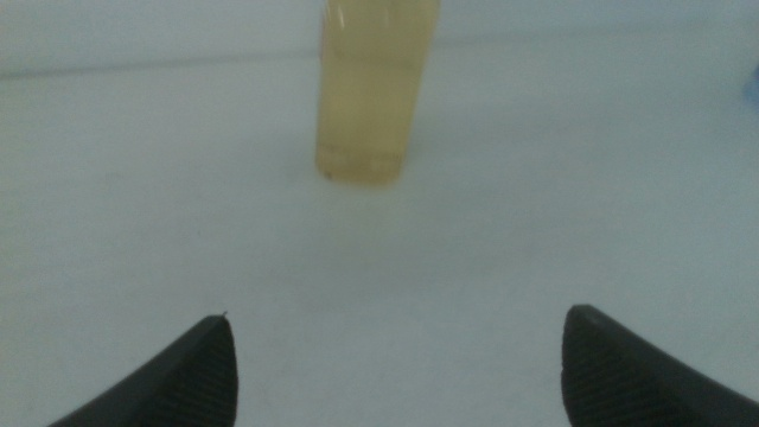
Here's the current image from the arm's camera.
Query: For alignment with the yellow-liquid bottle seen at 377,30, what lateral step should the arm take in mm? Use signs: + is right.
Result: -5
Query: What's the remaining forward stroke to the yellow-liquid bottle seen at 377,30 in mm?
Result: 200
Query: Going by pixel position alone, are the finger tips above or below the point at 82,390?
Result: above
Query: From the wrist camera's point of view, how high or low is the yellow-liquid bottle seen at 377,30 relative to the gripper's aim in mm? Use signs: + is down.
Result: -56
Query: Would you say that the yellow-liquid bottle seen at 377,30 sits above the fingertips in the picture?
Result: yes
